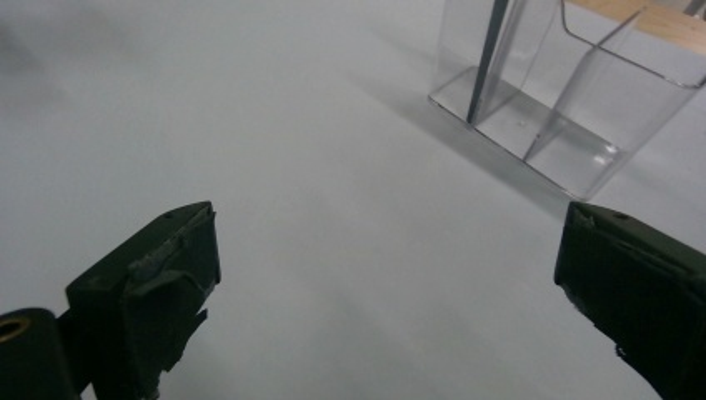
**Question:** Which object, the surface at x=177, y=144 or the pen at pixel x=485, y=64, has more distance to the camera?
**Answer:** the surface at x=177, y=144

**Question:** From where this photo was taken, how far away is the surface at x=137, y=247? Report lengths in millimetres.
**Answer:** 67 mm

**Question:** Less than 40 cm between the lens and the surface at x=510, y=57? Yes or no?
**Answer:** yes

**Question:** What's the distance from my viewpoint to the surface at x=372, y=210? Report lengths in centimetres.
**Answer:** 21.9 cm

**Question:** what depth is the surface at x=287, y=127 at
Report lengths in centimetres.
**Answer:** 25.7 cm

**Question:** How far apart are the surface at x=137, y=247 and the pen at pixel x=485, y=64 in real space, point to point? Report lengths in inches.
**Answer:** 8.0 in

